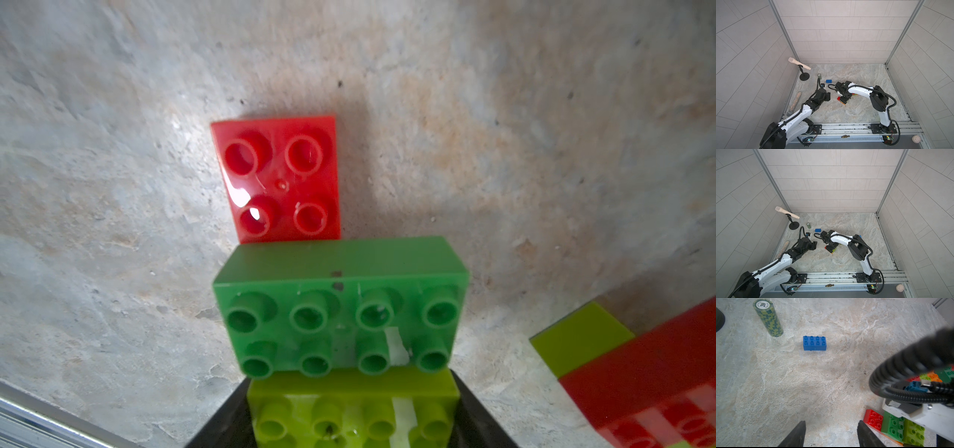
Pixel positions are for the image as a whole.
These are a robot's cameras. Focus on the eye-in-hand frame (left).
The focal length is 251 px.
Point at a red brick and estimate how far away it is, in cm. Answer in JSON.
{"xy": [278, 179], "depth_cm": 7.1}
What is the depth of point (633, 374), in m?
0.090
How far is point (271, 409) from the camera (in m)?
0.071
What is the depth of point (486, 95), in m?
0.080
